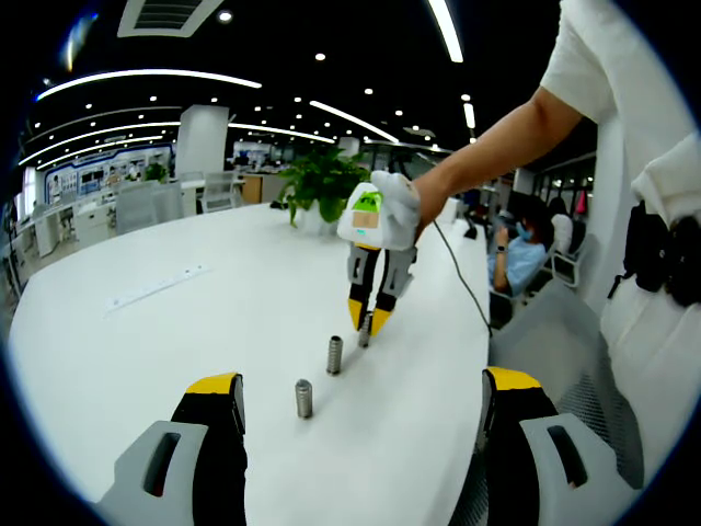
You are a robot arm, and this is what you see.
**Give me the range from the camera to point x=398, y=231. In centimetres, please.**
approximately 22.3 centimeters

**Depth reading at point x=393, y=455 (centimetres)?**
approximately 17.7 centimeters

**Could you estimate how far point x=240, y=327 is from the camera (centimetres)?**
approximately 32.3 centimeters

**How far is point x=450, y=319 from where the picture was taken (centimetres)?**
approximately 42.1 centimeters

**Compute the norm of the vector from point x=393, y=455 to point x=240, y=327. In centimetres, please.**
approximately 28.3 centimeters

**What's the depth to point x=289, y=299 (centimetres)?**
approximately 41.6 centimeters

